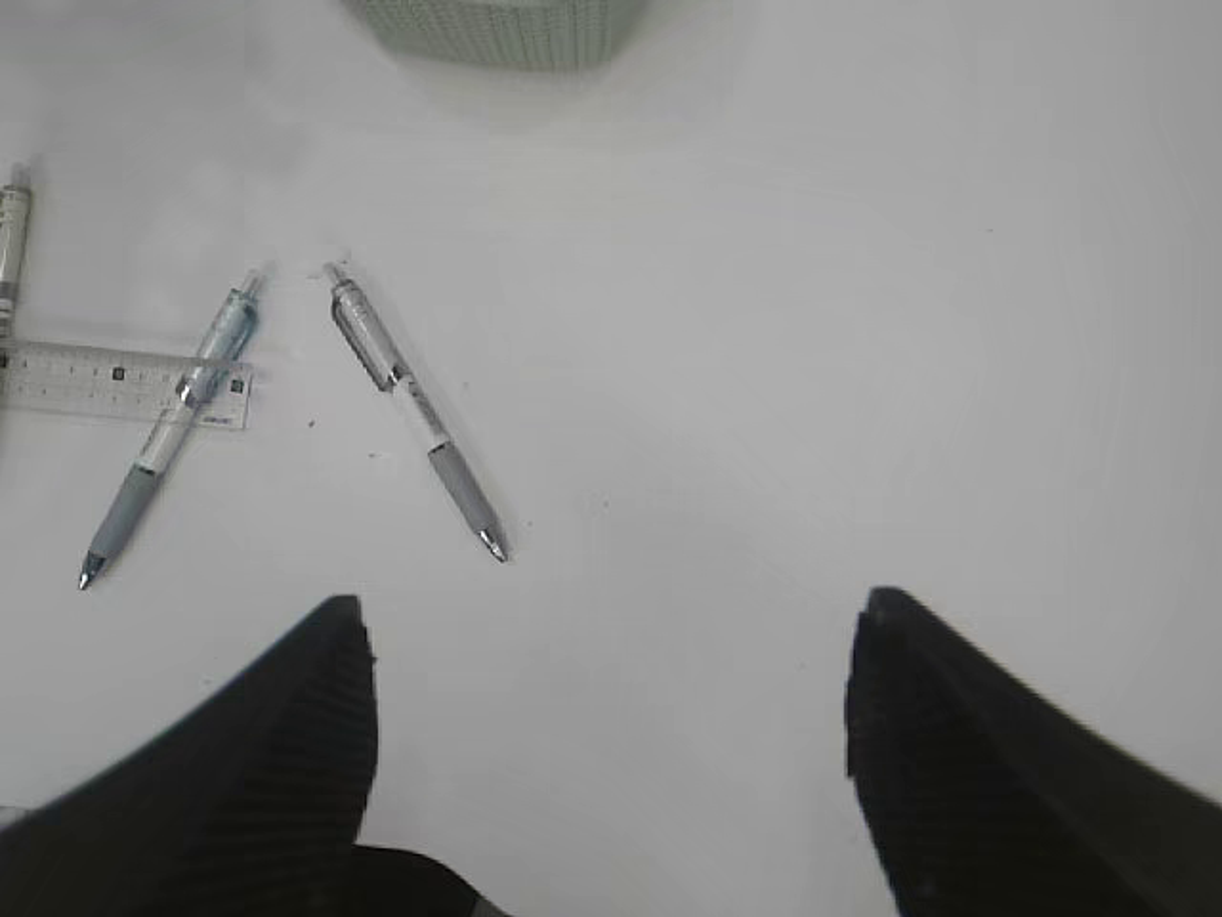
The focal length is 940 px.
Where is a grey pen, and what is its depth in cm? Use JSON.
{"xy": [367, 335], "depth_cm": 40.2}
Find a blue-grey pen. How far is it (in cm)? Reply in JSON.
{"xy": [231, 329], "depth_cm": 40.4}
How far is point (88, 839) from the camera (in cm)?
6.9
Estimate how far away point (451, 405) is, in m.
0.407
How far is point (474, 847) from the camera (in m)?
0.385
